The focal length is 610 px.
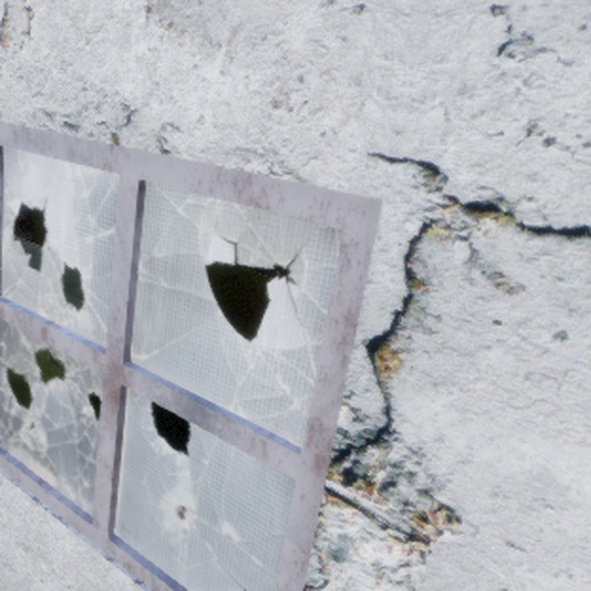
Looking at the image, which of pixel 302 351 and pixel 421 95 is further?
pixel 302 351

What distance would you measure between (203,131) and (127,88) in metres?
0.54

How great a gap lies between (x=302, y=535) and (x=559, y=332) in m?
1.48

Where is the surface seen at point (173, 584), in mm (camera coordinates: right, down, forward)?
(-719, 1653, 3470)

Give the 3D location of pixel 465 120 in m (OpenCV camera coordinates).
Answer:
(0.55, -0.60, 2.17)

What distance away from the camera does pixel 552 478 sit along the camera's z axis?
88.9 inches

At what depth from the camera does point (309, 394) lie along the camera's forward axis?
34.1 feet

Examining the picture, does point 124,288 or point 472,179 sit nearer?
point 472,179

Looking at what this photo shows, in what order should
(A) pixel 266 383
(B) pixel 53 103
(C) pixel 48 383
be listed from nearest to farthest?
(B) pixel 53 103 < (C) pixel 48 383 < (A) pixel 266 383

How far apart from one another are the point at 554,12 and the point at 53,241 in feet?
35.1

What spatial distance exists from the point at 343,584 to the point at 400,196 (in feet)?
5.58

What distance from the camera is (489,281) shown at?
2230 millimetres

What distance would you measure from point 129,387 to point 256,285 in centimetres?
566

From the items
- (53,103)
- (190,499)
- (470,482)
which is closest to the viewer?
(470,482)

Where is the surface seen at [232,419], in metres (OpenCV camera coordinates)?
(-0.33, 0.61, 2.99)

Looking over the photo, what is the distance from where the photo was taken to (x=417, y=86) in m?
2.22

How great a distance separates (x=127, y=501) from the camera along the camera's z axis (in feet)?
22.3

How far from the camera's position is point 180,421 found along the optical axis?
7278mm

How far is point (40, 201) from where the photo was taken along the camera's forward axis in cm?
1125

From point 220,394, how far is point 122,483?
6.05m

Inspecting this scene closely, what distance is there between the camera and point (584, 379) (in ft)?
7.05

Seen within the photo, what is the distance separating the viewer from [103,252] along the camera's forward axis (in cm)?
1051

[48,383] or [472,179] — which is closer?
[472,179]
